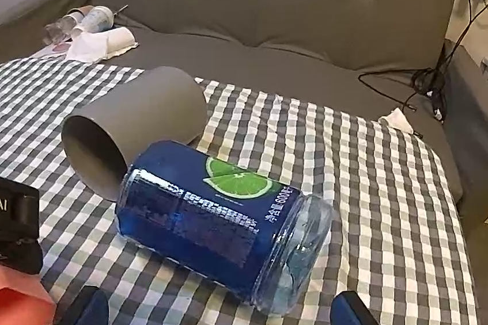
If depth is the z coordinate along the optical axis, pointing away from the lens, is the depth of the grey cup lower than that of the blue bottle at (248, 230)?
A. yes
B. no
B.

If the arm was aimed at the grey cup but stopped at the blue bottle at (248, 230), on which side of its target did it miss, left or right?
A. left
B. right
B.

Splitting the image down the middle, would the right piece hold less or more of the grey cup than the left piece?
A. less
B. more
A.

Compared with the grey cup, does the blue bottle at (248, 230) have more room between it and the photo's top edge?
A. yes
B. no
A.

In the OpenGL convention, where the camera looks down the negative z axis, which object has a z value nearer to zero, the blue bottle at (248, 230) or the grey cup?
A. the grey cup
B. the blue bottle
B.

